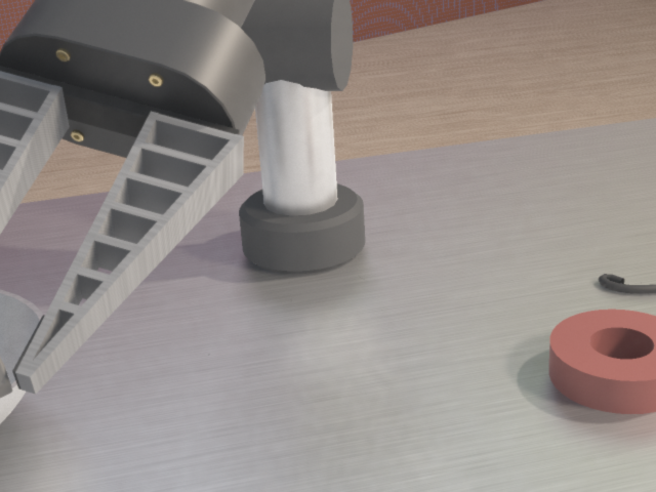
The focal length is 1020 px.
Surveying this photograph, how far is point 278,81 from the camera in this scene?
0.62 m

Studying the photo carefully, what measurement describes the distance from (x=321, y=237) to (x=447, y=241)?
9.6 centimetres

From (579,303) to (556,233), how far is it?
0.10 metres

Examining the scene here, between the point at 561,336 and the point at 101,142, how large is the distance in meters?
0.27

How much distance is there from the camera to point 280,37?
60.2 cm

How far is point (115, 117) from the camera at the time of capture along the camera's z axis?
1.195ft

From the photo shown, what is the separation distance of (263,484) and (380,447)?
0.06 m

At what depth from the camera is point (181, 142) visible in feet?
1.18

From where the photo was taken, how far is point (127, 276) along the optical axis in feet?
1.06

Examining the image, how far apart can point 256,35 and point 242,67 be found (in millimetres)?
248

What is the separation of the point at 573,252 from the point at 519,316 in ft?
0.31

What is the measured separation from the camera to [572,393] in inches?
20.06

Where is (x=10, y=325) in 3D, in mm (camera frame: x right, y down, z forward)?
(-170, 43, 551)

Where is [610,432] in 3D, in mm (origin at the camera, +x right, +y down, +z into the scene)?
(134, 88, 485)

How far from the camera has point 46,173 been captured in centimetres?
283.7

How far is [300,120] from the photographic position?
0.63 m

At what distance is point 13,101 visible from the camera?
36.9 centimetres

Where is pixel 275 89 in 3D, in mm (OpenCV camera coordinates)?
(-32, -95, 623)
